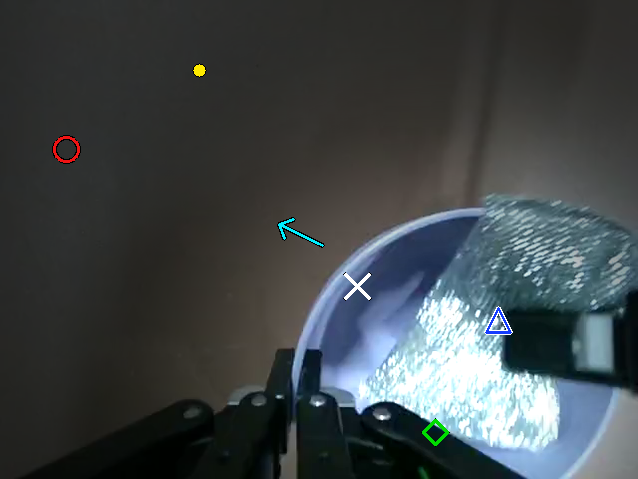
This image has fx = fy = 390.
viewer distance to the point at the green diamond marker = 3.7 inches
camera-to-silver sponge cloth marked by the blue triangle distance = 6.4 inches
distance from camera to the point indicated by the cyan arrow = 7.1 inches
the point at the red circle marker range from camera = 6.4 inches
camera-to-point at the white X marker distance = 6.3 inches
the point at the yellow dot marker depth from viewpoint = 6.5 inches
